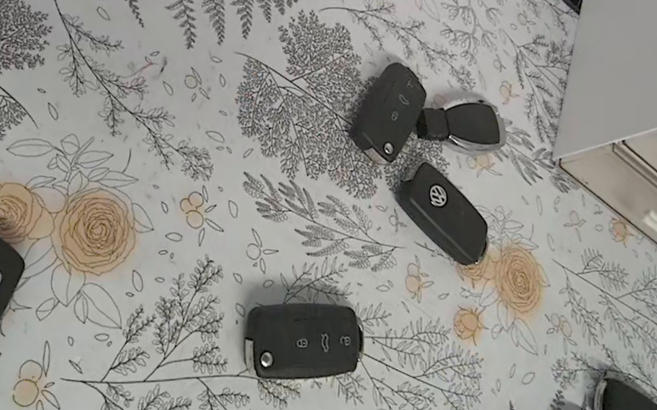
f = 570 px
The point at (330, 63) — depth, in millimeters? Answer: It's roughly 366 mm from the lens.
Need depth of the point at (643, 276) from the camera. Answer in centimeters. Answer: The camera is 49.3 cm from the point at (643, 276).
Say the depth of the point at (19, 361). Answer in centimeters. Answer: 24.6 cm, roughly.
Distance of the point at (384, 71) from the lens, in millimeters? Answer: Roughly 374 mm from the viewpoint.
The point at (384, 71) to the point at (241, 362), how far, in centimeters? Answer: That's roughly 18.9 cm.
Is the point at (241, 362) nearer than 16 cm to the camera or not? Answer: no
